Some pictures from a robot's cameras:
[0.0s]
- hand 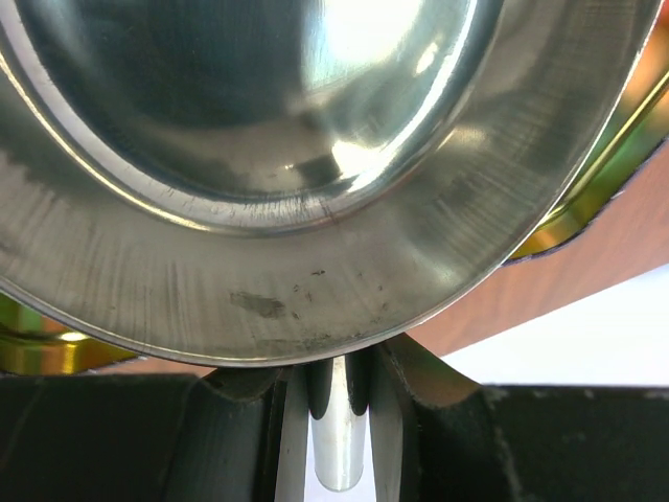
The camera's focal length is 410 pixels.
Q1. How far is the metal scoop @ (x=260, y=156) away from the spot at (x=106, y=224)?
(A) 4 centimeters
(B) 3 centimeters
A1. (A)

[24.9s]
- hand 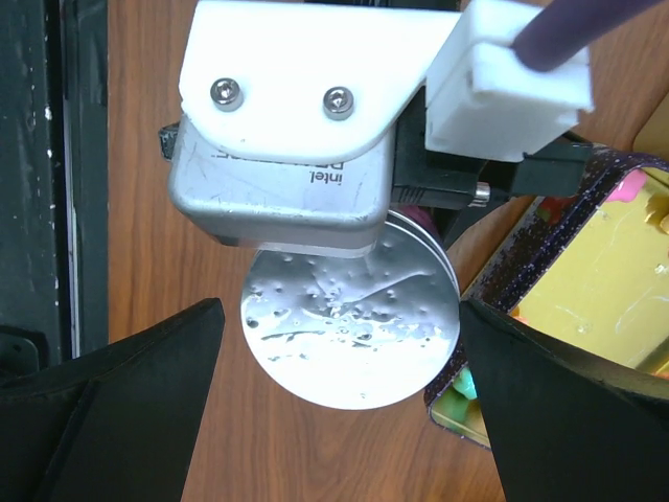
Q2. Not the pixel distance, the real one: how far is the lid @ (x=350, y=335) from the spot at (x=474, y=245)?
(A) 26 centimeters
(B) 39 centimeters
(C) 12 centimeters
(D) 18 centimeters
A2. (C)

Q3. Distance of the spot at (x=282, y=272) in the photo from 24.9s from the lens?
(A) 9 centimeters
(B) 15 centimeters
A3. (B)

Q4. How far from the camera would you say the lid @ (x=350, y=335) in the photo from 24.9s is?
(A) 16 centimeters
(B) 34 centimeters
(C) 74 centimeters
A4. (A)

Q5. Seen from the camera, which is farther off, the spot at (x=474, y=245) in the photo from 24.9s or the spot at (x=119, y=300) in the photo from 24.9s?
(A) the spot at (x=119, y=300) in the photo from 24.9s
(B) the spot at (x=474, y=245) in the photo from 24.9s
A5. (A)

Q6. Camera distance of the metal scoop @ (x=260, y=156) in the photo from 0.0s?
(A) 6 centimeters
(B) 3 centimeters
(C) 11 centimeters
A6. (C)

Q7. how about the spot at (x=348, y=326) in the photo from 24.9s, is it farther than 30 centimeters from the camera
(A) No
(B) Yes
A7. (A)

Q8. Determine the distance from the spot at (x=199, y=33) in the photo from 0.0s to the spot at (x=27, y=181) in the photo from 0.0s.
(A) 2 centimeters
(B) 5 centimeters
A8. (B)

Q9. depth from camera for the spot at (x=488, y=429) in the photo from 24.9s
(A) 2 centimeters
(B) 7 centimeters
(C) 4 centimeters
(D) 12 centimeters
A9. (D)

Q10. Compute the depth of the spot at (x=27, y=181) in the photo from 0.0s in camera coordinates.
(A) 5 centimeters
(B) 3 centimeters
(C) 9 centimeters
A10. (C)

